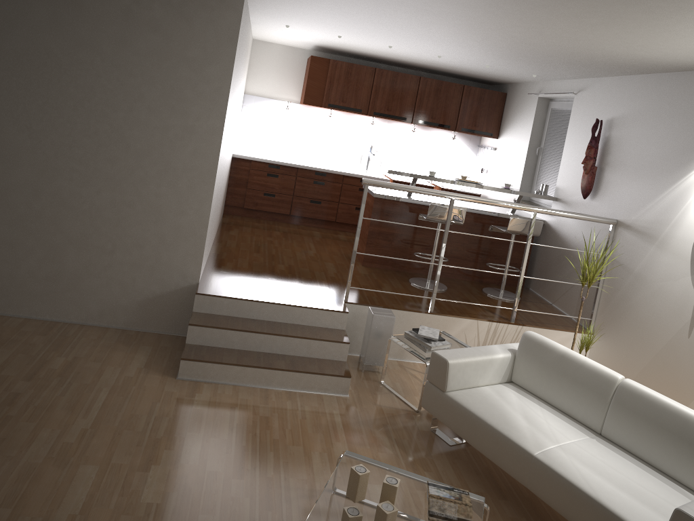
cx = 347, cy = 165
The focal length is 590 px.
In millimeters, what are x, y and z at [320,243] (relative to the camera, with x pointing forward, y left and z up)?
(7035, 309, -921)

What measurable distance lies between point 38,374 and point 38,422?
1.92 feet

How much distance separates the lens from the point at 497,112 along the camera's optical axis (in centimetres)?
810

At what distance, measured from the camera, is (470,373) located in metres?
3.85

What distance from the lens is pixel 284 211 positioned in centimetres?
782

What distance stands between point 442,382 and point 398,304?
1406mm

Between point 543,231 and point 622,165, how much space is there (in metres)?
1.43

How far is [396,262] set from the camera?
250 inches

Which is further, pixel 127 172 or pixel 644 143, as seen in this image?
pixel 644 143

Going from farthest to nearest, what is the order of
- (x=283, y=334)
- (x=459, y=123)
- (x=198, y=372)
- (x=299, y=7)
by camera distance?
1. (x=459, y=123)
2. (x=299, y=7)
3. (x=283, y=334)
4. (x=198, y=372)

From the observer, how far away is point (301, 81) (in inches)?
327

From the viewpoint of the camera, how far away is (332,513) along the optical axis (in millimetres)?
2615

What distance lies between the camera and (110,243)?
4658 millimetres

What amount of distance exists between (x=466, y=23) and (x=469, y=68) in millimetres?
2793

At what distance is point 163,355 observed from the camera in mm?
4409

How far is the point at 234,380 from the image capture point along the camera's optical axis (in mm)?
4146

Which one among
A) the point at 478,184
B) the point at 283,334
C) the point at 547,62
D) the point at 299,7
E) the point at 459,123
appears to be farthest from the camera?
the point at 459,123

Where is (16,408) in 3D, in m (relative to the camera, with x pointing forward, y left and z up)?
(3.40, 1.89, -1.39)

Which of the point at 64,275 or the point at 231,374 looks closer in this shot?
the point at 231,374

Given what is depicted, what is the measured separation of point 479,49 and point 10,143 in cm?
401

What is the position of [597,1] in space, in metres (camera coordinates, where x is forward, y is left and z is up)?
(3.11, -1.31, 0.86)

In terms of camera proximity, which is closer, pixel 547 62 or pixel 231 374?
pixel 231 374

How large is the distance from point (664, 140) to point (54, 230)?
4902 mm
